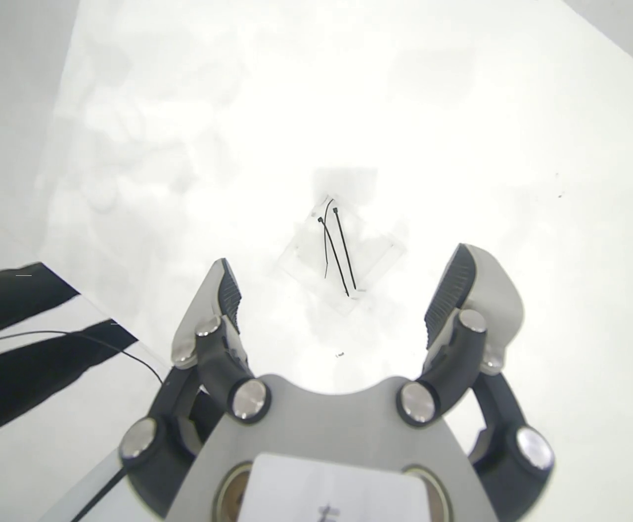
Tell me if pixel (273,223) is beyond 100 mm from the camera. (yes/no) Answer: yes
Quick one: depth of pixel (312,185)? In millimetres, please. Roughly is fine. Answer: approx. 243 mm
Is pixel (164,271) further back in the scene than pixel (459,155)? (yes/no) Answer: yes
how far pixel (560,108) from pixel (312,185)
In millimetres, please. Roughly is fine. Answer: approx. 234 mm
